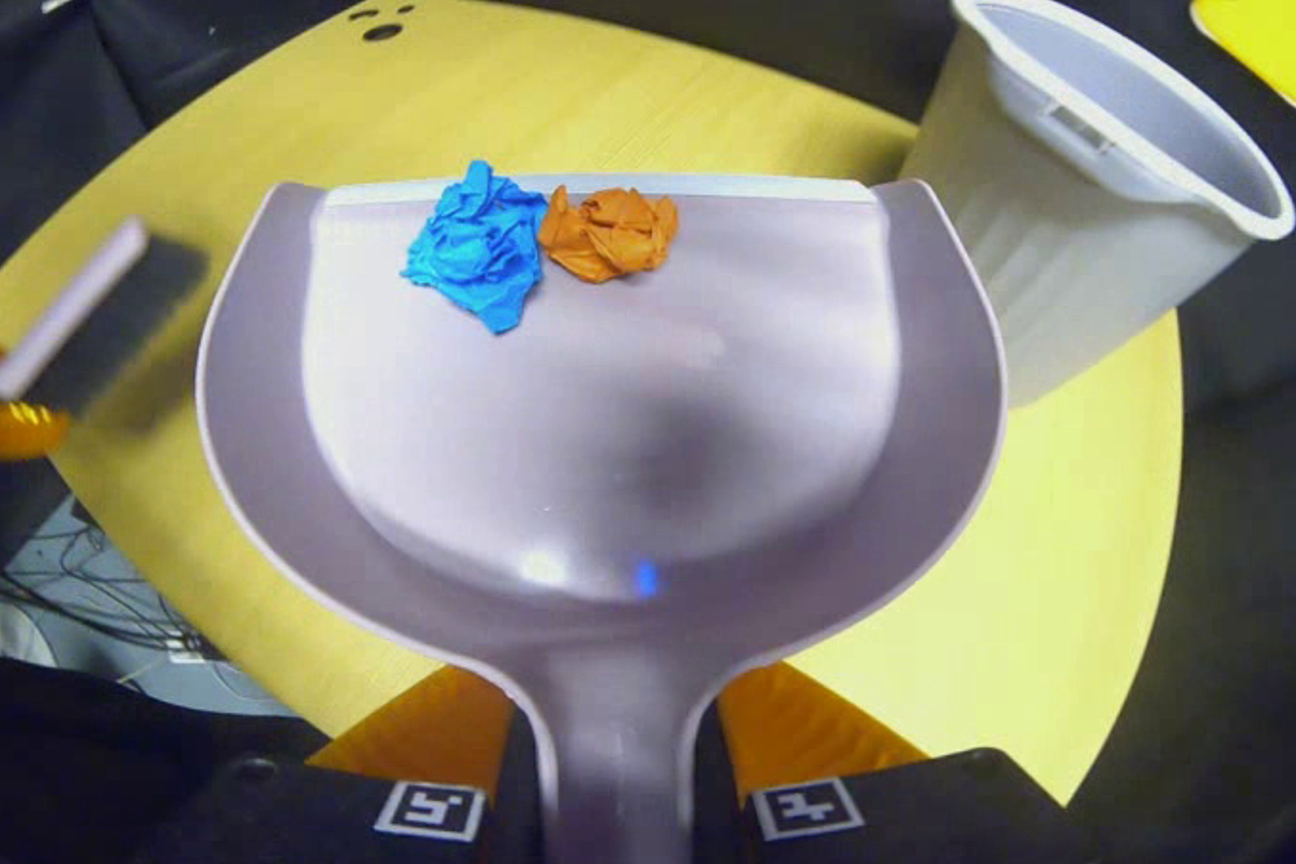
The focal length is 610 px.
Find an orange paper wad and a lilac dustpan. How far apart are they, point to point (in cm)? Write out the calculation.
Orange paper wad: pixel (604, 239), depth ~ 17.2 cm
Lilac dustpan: pixel (614, 497), depth ~ 15.6 cm
Difference across the image ~ 8.0 cm
Depth difference = 17.2 - 15.6 = 1.6 cm
Straight-line distance = sqrt(difference across the image**2 + depth difference**2) = sqrt(8.0**2 + 1.6**2) = 8.2 cm
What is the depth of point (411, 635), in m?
0.109
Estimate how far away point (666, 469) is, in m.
0.159
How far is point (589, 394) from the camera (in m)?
0.167
